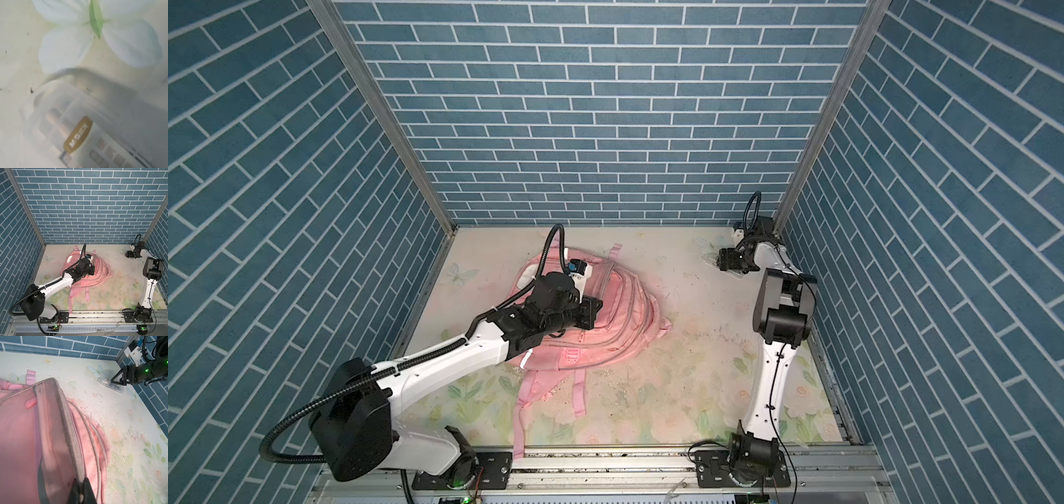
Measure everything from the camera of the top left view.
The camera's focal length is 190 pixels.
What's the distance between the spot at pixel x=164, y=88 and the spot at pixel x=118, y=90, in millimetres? 31 mm
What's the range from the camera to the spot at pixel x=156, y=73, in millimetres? 123 mm
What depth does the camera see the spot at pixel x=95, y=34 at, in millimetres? 141 mm
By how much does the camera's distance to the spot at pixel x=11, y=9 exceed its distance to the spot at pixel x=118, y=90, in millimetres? 36 mm
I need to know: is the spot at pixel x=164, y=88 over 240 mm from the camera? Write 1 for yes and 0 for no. 0
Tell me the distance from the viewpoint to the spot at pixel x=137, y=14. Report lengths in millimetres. 131 mm
